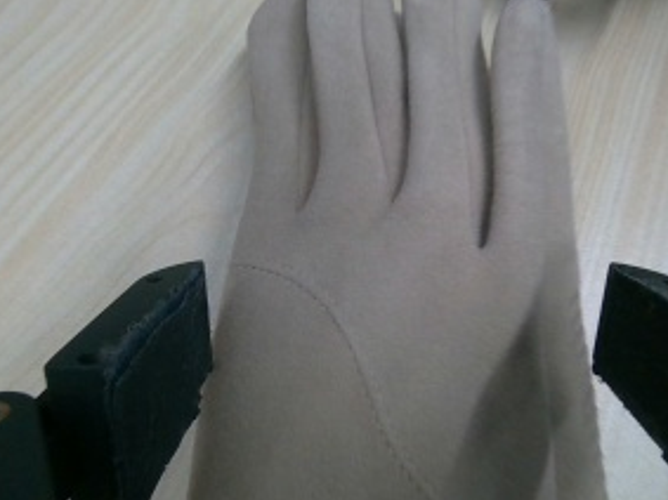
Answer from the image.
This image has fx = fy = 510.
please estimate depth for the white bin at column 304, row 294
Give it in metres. Not visible
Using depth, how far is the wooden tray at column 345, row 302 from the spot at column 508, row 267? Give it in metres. No wooden tray in view
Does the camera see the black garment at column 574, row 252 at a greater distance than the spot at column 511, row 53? Not in view
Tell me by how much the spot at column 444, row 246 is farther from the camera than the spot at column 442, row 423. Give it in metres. 0.027
